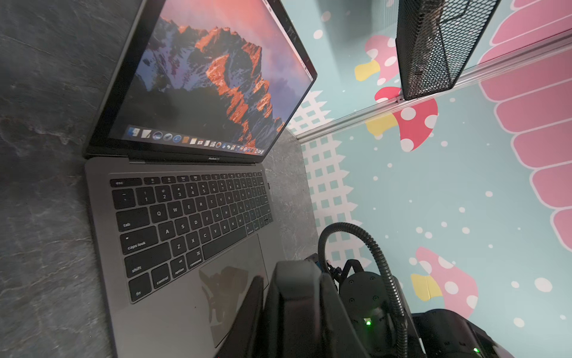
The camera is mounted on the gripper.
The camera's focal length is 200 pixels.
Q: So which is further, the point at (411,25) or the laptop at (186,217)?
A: the point at (411,25)
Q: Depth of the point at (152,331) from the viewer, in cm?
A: 18.0 cm from the camera.
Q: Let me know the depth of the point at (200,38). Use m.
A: Roughly 0.174 m.
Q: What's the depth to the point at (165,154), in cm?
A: Looks like 22.8 cm.
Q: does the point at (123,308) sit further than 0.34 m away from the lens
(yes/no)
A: no
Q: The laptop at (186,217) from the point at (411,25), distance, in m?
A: roughly 0.394 m
